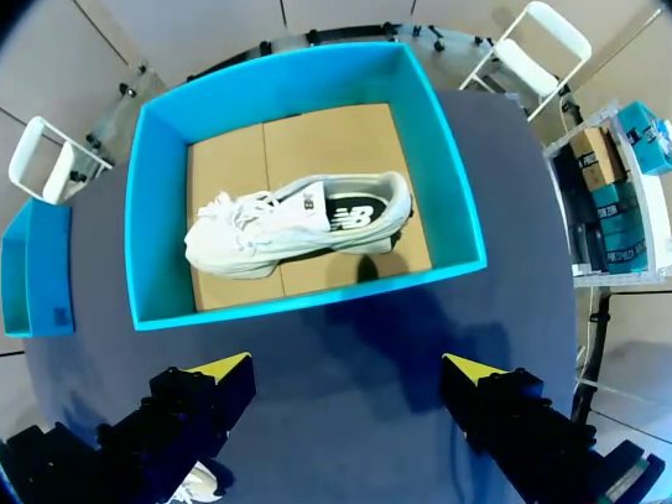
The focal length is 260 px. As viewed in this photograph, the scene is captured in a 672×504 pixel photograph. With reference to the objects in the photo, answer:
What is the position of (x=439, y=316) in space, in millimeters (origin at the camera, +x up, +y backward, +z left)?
(-92, -348, -150)

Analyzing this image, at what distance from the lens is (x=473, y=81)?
1.172 metres

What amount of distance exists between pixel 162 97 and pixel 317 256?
0.324 meters

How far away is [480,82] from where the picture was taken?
110.4 centimetres

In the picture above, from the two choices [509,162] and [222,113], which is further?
[509,162]

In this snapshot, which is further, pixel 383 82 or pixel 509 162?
pixel 509 162

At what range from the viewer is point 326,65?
0.281m

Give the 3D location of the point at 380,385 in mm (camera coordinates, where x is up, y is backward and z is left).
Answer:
(-192, -337, -63)

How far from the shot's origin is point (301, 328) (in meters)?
0.348

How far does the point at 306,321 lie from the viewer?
1.146ft

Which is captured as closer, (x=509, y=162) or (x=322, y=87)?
(x=322, y=87)

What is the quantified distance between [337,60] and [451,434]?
58.5 cm

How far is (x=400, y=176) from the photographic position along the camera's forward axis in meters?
0.243

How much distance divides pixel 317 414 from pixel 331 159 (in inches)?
15.01

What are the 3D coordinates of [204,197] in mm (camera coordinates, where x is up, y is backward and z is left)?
(87, -369, 207)

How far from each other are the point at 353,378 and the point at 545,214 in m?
0.442

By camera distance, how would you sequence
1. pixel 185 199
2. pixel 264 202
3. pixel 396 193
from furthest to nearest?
pixel 185 199 → pixel 264 202 → pixel 396 193

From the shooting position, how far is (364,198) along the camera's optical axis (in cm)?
32.2

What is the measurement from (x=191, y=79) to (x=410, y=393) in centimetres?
188.3

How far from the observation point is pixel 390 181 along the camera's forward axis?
0.252 m

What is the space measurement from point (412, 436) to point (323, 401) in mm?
158

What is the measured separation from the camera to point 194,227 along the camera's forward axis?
0.993ft

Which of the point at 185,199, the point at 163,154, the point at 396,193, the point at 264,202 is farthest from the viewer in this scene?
the point at 185,199
